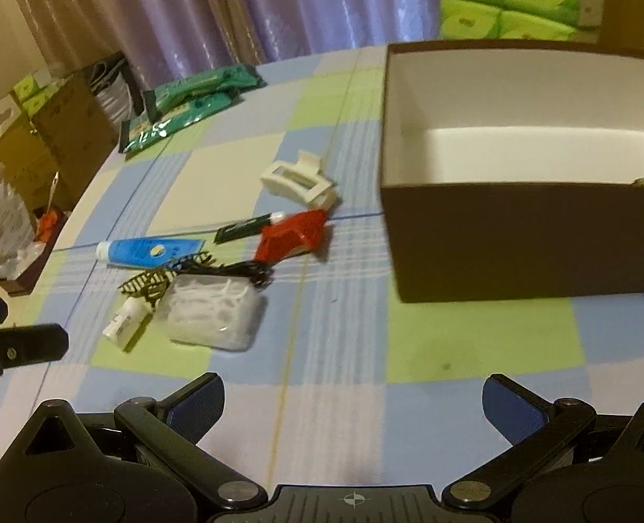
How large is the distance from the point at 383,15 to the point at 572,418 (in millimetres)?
1573

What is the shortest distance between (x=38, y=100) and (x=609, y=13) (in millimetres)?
1726

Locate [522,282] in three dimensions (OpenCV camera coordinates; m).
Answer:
(0.146, 0.014, 0.264)

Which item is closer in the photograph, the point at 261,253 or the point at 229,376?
the point at 229,376

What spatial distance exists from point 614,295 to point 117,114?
1.690 meters

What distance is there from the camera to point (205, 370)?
31.2 cm

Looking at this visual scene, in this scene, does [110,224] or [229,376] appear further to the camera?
[110,224]

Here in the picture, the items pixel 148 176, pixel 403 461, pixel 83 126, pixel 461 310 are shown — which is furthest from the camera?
pixel 83 126

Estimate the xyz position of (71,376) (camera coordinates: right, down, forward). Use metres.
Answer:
(-0.264, 0.114, 0.342)

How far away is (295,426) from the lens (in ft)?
0.859

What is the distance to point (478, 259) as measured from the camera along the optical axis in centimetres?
25.3

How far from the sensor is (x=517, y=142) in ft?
1.297

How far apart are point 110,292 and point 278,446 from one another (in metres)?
0.276

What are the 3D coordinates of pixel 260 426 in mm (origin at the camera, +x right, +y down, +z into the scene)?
(-46, 119, 268)

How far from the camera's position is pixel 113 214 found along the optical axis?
0.509 metres

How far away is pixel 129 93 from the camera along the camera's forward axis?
57.29 inches

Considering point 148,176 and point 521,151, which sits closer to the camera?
point 521,151

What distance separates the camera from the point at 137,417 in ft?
0.265

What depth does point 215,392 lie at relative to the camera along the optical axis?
0.117m

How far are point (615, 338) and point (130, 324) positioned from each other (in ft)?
1.368

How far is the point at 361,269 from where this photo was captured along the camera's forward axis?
0.342 metres

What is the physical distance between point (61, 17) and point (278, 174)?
1.835m

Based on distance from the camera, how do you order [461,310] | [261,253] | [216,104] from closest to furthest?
1. [461,310]
2. [261,253]
3. [216,104]
